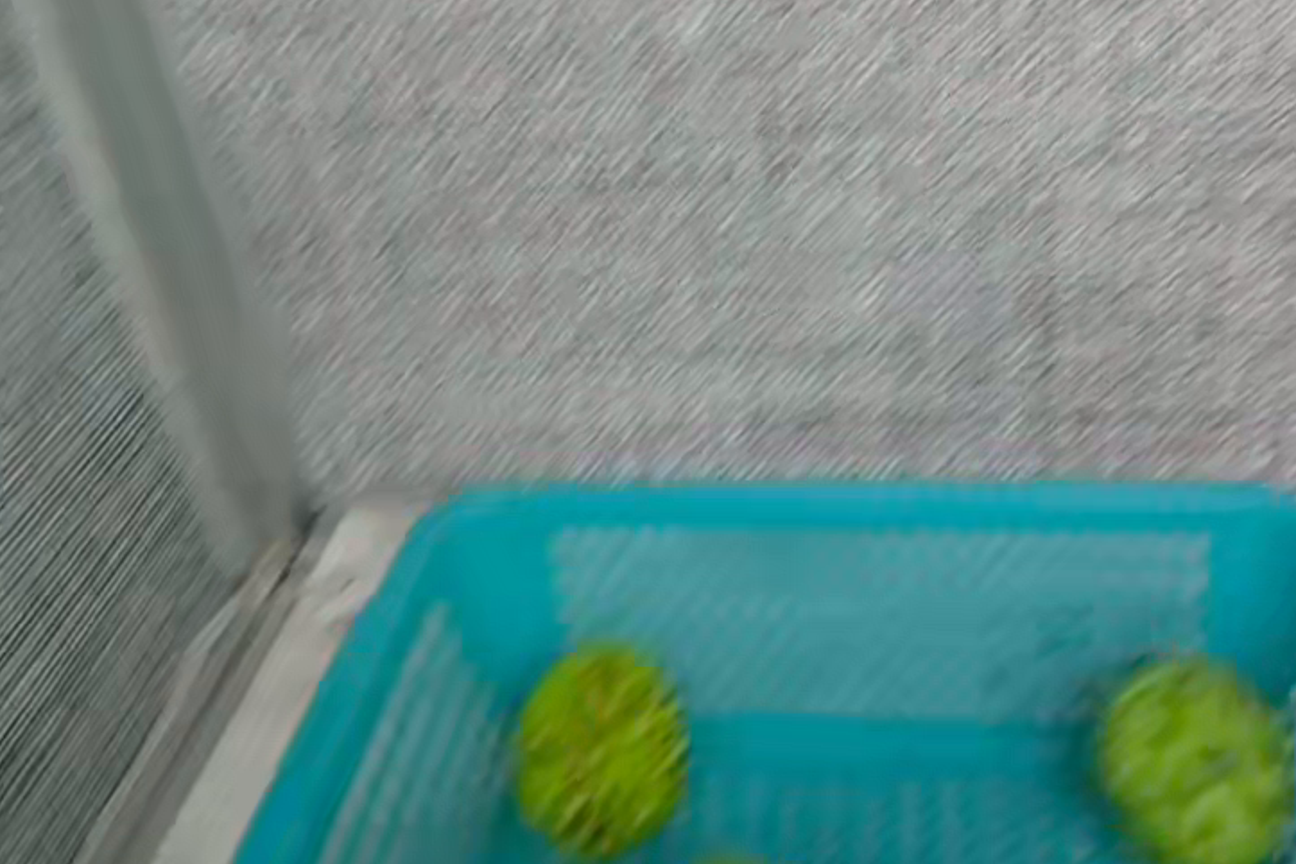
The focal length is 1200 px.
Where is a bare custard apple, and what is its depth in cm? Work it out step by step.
Position in the image: (599, 755)
Edges: (517, 753), (687, 753)
Apparent size = 687 - 517 = 170 px
Physical size ≈ 6.0 cm
Depth = focal length × physical size / apparent size = 1200 × 6.0 / 170 = 42.4 cm
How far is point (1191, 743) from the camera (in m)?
0.401
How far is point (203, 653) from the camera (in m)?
0.589
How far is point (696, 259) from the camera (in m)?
0.584
